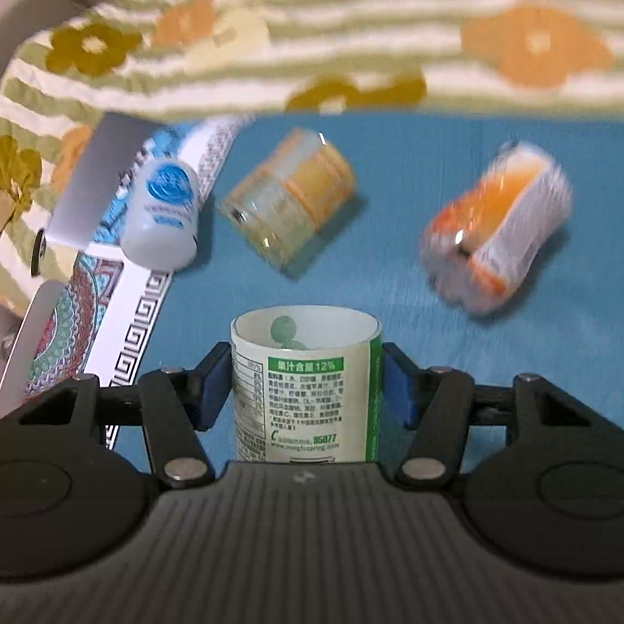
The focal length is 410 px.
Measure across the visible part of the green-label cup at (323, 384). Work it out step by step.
Real size: about 4.7 cm
Edges: (232, 384), (380, 384)
Size in the image = 380 - 232 = 148 px
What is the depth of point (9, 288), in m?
0.79
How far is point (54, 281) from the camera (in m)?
0.34
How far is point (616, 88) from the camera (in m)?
0.46
